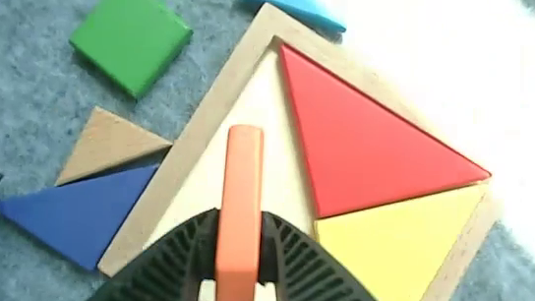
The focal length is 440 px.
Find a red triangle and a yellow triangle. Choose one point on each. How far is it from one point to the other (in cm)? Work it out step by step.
Red triangle: at (361, 145), depth ~ 17.1 cm
Yellow triangle: at (400, 243), depth ~ 16.9 cm
Difference across the image ~ 4.0 cm
Depth difference = 17.1 - 16.9 = 0.2 cm
Distance = sqrt(difference across the image**2 + depth difference**2) = sqrt(4.0**2 + 0.2**2) = 4.0 cm
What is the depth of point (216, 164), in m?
0.175
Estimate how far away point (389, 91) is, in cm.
17.4
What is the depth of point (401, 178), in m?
0.170
